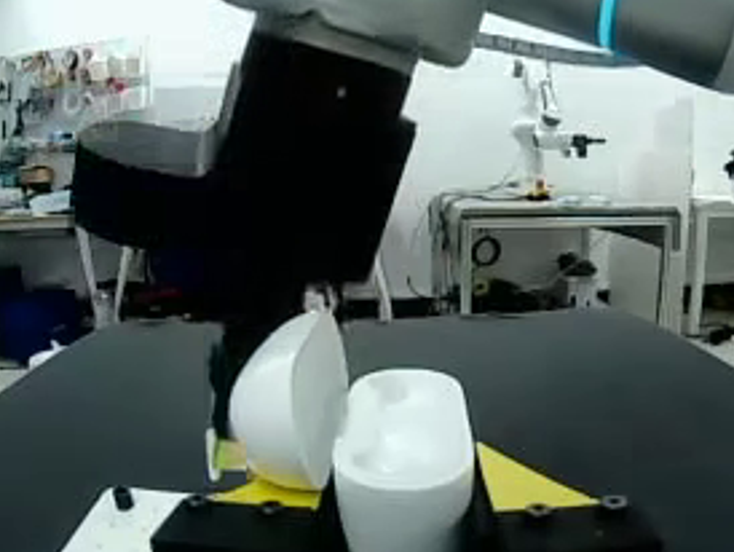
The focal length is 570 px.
State how much farther from the camera the point at (614, 129) is than the point at (668, 290). In meters, please.
around 0.54 m
When you look at this photo, can you tell me which of the two, the point at (105, 159) or the point at (207, 54), is positioned farther away from the camera that took it?
the point at (207, 54)
Which has the larger depth value, the point at (6, 432) or the point at (54, 162)?
the point at (54, 162)
The point at (54, 162) is how far from the point at (668, 290) in meters?
around 3.45 m
What distance is the point at (478, 416) from the camera at in meters?
around 0.42 m
Measure the point at (207, 54) to the point at (6, 432), straight line. In meters, please.
around 2.98 m
